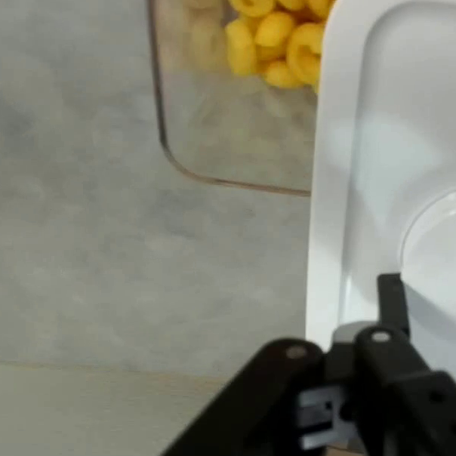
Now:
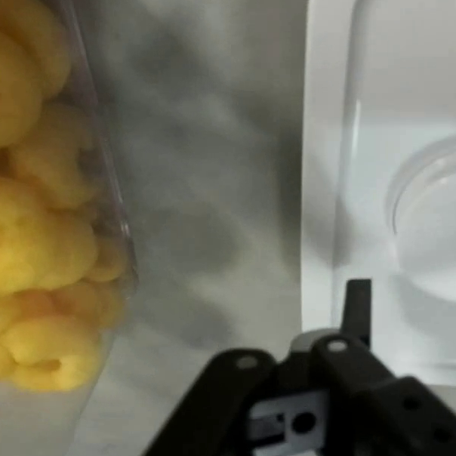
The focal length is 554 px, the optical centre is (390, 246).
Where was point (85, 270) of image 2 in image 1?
hidden
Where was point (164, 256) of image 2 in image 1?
hidden
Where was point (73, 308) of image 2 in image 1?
hidden
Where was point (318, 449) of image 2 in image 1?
on the gripper
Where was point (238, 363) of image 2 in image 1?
on the gripper
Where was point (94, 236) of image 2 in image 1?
hidden
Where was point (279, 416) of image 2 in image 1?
on the gripper
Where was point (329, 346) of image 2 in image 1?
on the gripper
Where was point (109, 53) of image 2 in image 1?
out of view
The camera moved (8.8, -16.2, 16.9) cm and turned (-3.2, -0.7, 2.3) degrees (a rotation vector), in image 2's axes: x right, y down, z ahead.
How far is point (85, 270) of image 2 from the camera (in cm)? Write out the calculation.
Same point in image 1: hidden, so can't triangulate
Depth ≈ 18.7 cm
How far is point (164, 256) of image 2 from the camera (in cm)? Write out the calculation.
Same point in image 1: hidden, so can't triangulate
Depth ≈ 22.2 cm
